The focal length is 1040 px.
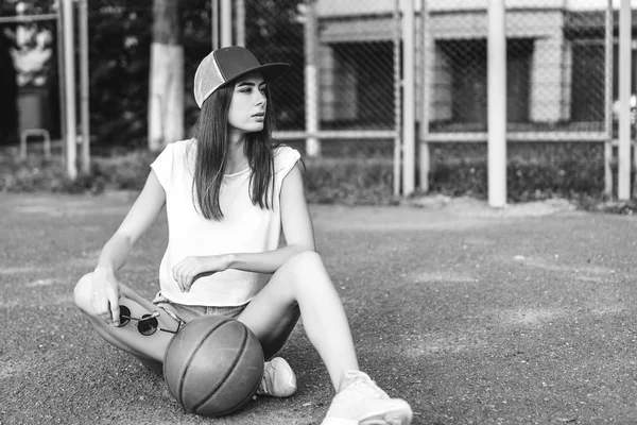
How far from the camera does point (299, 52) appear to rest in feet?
48.7

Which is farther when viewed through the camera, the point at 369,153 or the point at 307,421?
the point at 369,153

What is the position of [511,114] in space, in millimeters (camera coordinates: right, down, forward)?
(2435, -1241, 13156)

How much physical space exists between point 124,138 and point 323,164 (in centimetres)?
657

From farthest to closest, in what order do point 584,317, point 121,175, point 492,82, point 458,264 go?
point 121,175 > point 492,82 > point 458,264 > point 584,317

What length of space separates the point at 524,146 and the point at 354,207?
2.42m

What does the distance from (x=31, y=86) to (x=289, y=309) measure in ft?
48.3

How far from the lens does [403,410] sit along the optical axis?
3.33 meters

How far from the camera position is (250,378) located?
149 inches

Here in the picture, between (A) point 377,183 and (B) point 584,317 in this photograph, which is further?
(A) point 377,183

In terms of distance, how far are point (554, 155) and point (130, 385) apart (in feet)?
23.6

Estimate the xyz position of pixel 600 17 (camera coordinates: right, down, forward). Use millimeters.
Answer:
(3279, -2266, 12109)

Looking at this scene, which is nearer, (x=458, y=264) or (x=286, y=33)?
(x=458, y=264)

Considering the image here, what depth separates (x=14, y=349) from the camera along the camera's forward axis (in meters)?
5.03

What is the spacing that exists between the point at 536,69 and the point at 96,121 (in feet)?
25.1

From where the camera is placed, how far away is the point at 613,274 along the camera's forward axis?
6520 millimetres

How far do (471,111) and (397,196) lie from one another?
4070 millimetres

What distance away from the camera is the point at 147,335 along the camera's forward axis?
161 inches

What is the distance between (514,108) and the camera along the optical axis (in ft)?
43.0

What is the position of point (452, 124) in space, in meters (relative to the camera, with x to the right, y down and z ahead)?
(1.72, -1.12, 13.37)

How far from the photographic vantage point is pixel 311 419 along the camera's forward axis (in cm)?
388

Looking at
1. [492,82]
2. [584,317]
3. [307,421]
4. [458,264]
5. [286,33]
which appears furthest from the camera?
[286,33]

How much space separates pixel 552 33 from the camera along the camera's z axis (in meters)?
13.1
